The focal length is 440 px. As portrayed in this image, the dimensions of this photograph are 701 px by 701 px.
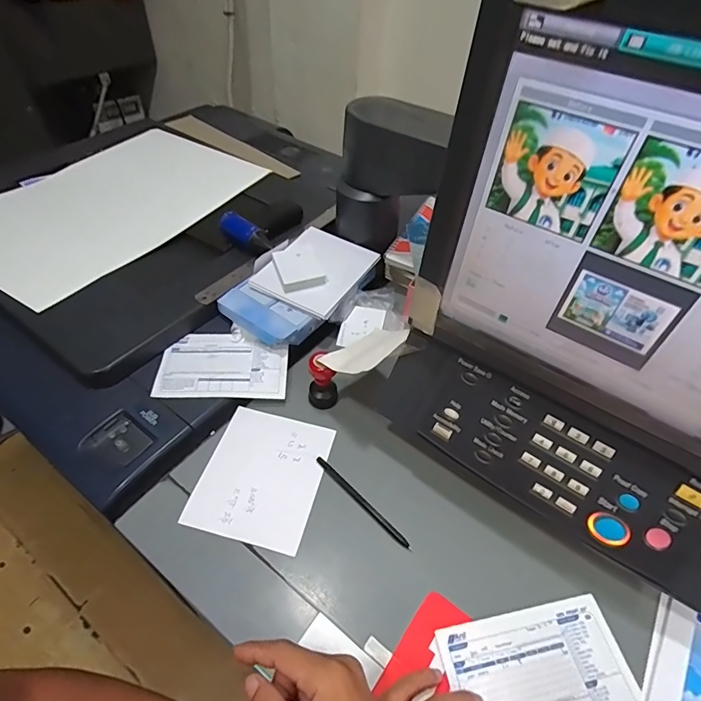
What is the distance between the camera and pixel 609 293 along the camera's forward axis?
0.315 m

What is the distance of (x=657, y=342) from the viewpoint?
31.3 cm

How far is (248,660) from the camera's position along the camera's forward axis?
32.3 cm

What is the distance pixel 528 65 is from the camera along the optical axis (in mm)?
270

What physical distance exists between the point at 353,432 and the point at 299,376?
11.6 centimetres

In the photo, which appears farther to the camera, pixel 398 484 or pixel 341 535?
pixel 398 484

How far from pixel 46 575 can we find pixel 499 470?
4.952 ft

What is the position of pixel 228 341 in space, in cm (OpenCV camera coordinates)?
(-16.7, -1.2, 60.7)

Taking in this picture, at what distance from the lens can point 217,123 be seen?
1.150 meters

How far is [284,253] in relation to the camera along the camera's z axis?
660 millimetres

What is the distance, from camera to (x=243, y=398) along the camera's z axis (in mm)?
553

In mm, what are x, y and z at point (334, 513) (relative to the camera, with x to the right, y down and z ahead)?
(-17, 171, 465)

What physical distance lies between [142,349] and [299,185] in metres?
0.597

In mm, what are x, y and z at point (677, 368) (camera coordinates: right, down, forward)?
(231, 13, 313)

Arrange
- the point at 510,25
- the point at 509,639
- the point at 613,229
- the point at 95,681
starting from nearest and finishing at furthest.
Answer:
the point at 510,25
the point at 613,229
the point at 95,681
the point at 509,639

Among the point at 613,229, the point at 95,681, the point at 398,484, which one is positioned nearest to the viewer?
the point at 613,229

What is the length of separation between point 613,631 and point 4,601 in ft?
5.308

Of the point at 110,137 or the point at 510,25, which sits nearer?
the point at 510,25

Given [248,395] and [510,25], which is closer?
[510,25]

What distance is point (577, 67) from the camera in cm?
25.7

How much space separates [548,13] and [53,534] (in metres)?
1.713

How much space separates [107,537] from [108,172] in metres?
1.081

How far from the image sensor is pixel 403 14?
1214mm
